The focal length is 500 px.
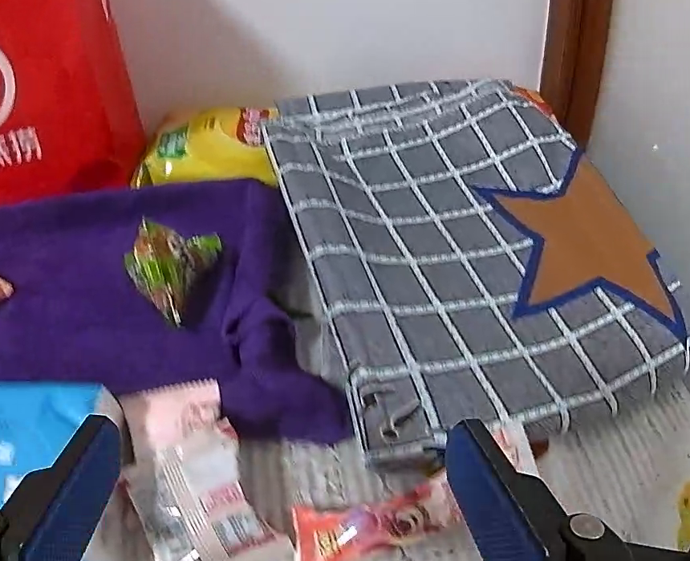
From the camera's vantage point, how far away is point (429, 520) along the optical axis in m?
0.200

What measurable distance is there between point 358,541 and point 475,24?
0.500m

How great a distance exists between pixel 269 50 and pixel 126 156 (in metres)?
0.182

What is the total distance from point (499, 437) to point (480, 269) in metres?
0.135

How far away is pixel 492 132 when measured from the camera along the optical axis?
0.398 metres

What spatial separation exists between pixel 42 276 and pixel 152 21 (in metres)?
0.264

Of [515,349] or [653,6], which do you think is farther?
[653,6]

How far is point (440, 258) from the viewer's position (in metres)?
0.329

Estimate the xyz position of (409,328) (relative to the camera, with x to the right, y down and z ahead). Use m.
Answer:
(0.036, 0.026, 0.272)

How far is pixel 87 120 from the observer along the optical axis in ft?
1.099

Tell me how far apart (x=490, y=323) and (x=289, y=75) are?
0.331 meters

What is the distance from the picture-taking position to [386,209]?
1.187ft

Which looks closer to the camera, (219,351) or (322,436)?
(322,436)

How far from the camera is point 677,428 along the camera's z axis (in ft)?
0.849

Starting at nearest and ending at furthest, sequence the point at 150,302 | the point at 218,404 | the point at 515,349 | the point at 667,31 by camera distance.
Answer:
1. the point at 218,404
2. the point at 515,349
3. the point at 150,302
4. the point at 667,31

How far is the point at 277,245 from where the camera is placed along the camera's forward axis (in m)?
0.335

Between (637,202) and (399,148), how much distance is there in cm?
27.8

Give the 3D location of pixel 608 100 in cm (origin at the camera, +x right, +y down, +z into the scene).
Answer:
(30.0, -19.9, 47.1)

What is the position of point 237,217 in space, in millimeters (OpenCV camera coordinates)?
(-81, -48, 366)

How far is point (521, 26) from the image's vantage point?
0.483 meters

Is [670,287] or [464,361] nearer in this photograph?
[464,361]

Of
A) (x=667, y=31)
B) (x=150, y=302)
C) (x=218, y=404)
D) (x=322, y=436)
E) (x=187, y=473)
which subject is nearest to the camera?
(x=187, y=473)

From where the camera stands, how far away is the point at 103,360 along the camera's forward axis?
28.3 centimetres
